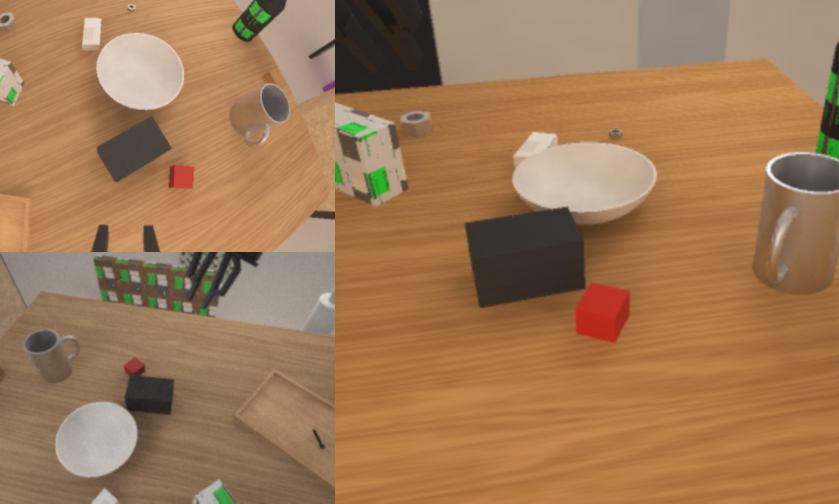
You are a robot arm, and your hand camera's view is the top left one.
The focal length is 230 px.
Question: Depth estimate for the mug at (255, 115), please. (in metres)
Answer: 0.394 m.

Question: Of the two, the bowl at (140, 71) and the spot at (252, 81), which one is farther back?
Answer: The spot at (252, 81).

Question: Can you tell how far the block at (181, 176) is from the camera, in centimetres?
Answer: 38.0 cm.

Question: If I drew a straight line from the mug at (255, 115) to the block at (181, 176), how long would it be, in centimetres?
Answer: 17.1 cm.

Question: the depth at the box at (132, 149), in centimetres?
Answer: 33.9 cm.

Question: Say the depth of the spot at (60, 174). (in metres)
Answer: 0.349 m.

